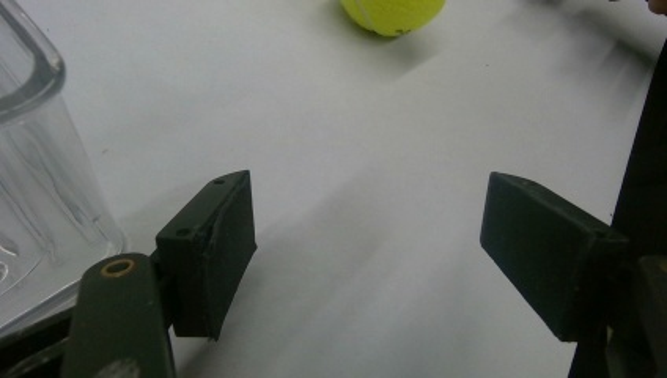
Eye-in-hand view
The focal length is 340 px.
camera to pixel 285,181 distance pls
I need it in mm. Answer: Roughly 141 mm from the viewpoint.
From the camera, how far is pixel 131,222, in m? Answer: Its depth is about 0.115 m.
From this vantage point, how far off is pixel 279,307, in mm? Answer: The camera is 117 mm from pixel 279,307.
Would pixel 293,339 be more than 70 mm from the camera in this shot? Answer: yes
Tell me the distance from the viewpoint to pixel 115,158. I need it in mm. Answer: I'd estimate 124 mm.
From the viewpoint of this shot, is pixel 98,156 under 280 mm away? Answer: yes
